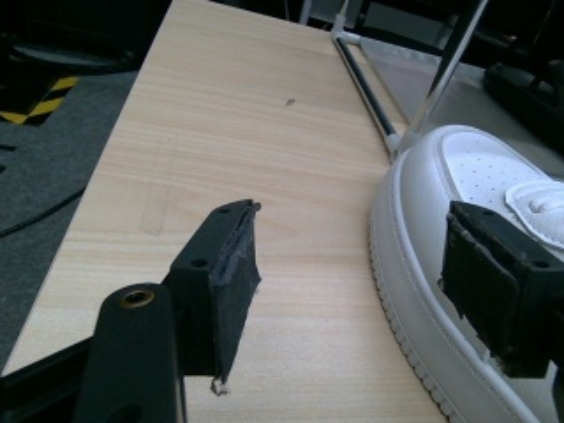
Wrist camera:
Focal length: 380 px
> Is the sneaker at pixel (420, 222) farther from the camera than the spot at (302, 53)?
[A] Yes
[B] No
[B] No
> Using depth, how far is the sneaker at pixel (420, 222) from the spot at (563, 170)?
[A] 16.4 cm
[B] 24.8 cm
[B] 24.8 cm
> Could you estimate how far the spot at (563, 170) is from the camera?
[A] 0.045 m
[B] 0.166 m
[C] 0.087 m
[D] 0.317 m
[D] 0.317 m
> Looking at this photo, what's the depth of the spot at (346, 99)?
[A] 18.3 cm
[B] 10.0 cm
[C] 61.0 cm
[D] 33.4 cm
[D] 33.4 cm
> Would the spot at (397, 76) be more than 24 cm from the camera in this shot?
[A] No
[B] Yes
[B] Yes
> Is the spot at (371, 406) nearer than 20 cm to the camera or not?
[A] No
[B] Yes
[B] Yes
